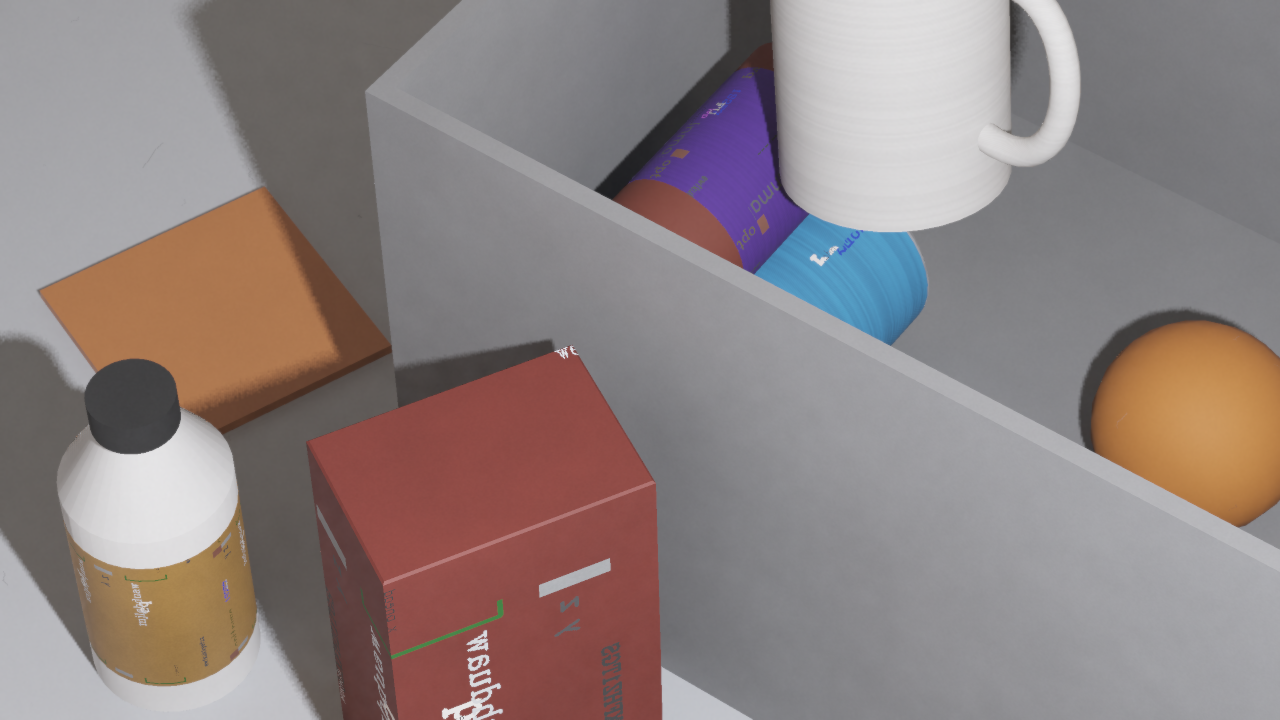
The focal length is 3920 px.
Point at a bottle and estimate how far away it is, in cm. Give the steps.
Location: (158, 543)
Endpoints: (70, 549), (242, 520)
Apparent size = sqrt((242 - 70)^2 + (549 - 520)^2) = 174 px
Real size ≈ 5.8 cm
Depth = focal length * real size / apparent size = 3920 * 5.8 / 174 = 130.7 cm
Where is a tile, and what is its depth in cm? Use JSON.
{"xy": [222, 312], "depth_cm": 147.0}
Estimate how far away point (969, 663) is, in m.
1.241
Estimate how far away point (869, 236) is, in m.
1.398
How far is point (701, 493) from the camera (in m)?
1.274
